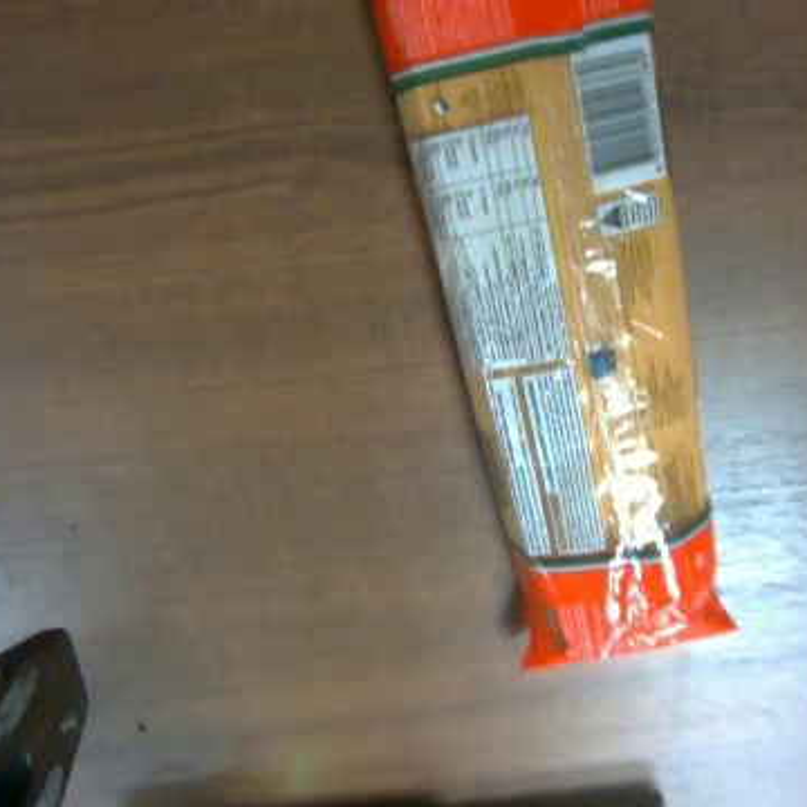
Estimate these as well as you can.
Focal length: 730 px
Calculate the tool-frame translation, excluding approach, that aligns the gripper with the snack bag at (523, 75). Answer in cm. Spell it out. two centimetres right / seven centimetres up
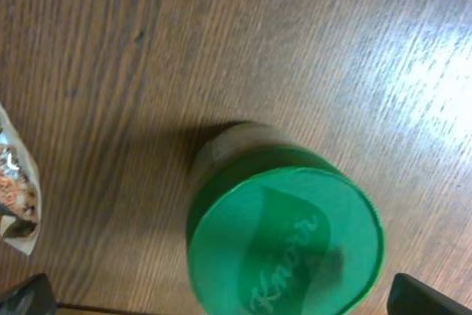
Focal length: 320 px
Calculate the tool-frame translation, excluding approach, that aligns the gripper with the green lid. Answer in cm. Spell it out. two centimetres right / one centimetre up
